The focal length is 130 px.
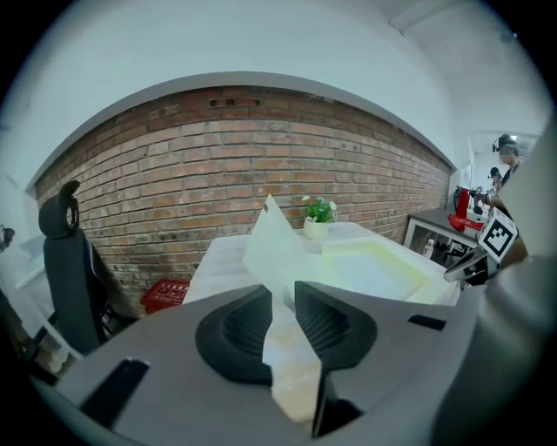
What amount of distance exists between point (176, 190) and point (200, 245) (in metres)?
0.280

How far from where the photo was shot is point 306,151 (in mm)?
581

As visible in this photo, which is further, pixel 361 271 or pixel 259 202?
pixel 259 202

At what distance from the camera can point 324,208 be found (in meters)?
0.541

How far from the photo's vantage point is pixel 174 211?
50.7cm

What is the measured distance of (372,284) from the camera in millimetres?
288

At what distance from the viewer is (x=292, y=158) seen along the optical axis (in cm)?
57.6

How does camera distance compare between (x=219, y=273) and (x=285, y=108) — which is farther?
(x=285, y=108)

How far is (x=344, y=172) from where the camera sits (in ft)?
2.161

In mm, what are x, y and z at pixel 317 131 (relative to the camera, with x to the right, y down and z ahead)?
(179, -446, 564)

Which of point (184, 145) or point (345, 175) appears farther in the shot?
point (345, 175)

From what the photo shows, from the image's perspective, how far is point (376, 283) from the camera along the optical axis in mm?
288

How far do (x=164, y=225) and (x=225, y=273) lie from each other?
1.436 ft

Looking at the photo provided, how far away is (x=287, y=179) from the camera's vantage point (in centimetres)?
59.8

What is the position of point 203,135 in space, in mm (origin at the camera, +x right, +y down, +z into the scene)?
(-329, -366, 454)

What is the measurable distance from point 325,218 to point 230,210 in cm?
42.1

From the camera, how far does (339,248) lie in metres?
0.434

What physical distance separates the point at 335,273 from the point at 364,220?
0.610 meters

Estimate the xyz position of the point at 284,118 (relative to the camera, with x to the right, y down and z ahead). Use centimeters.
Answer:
(1.5, -47.3, 51.2)

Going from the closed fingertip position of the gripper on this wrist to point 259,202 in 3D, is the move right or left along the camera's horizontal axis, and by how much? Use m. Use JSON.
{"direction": "left", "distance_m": 0.105}

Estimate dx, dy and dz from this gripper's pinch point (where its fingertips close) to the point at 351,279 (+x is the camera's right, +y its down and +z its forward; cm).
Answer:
(18.5, 10.5, 21.1)

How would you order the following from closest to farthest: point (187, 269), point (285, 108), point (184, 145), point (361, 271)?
1. point (361, 271)
2. point (184, 145)
3. point (285, 108)
4. point (187, 269)

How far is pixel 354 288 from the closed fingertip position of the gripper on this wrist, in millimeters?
275

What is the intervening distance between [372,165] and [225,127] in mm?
846

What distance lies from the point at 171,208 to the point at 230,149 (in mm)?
376

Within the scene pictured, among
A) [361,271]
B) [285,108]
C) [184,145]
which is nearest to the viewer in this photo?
[361,271]

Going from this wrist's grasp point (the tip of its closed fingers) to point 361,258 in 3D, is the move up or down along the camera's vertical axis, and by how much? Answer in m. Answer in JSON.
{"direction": "down", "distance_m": 0.072}
